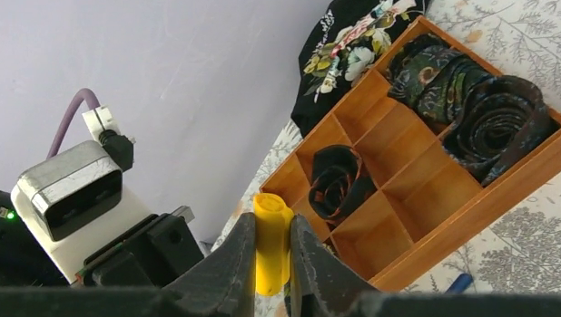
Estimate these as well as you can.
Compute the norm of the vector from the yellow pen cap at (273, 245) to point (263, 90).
~63.7 cm
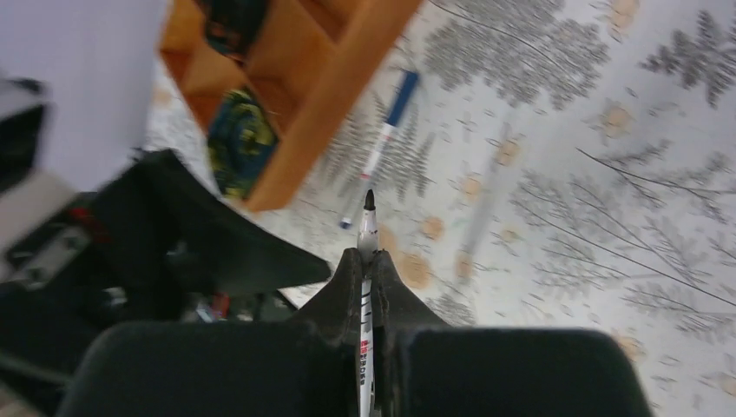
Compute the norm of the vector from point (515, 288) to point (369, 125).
~17.1 cm
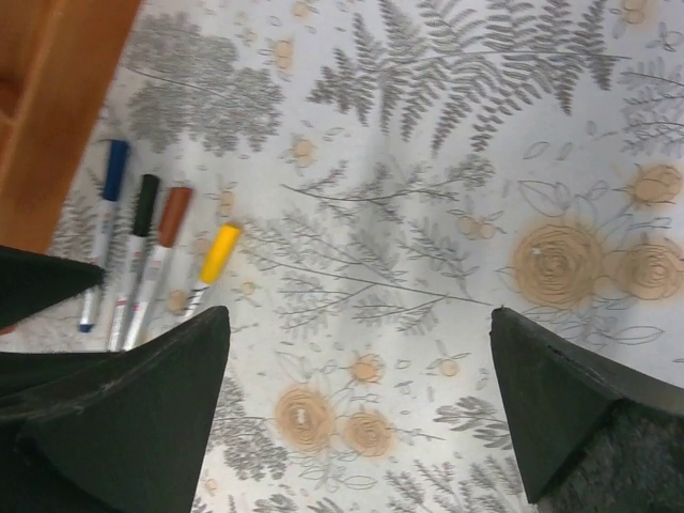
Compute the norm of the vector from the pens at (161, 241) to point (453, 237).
~19.2 cm
